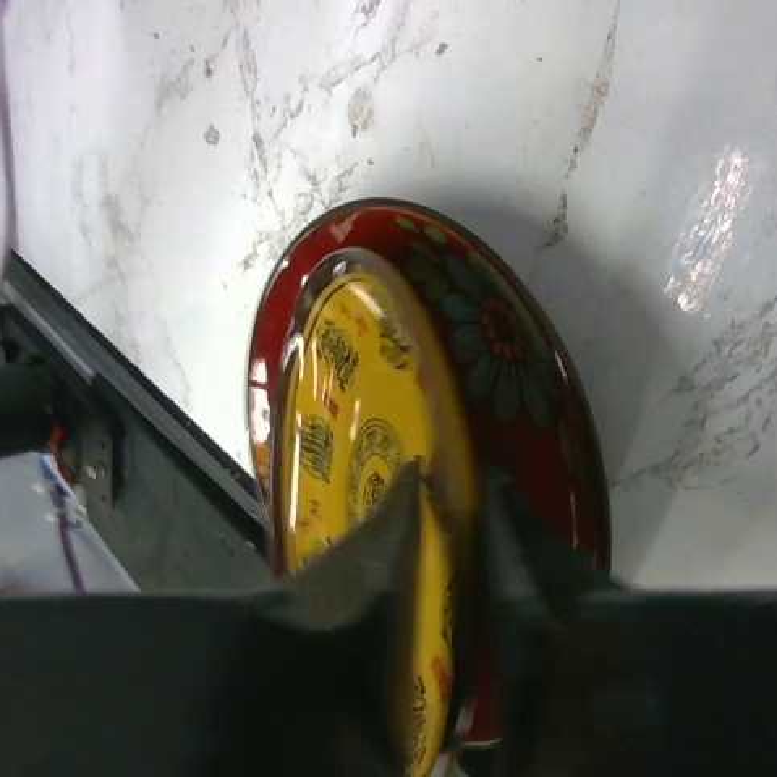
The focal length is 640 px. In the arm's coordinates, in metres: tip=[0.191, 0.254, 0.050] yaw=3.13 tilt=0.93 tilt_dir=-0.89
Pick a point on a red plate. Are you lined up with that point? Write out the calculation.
Red plate: pixel (531, 424)
Where the gripper would land if lowered straight down: (547, 441)
Gap right in the image ≈ 0.021 m (as if seen from straight overhead; perspective puts the point's pixel left of the landing spot)
Gap up in the image ≈ 0.016 m
Image right, in the arm's axes = (cos(yaw), sin(yaw)) = (cos(3.13), sin(3.13)) = (-1.000, 0.012)
Image up, in the arm's axes = (-sin(yaw), cos(yaw)) = (-0.012, -1.000)
Move = gap right * image right + gap up * image up = 0.021 * (-1.000, 0.012) + 0.016 * (-0.012, -1.000) = (-0.021, -0.016) m
Goal = tip + move = (0.191, 0.254) + (-0.021, -0.016) = (0.170, 0.238) m
Length of the move = sqrt((-0.021)^2 + (-0.016)^2) = 0.026 m
Lined up (within 0.02 m)? 0.026 >= 0.02, so no
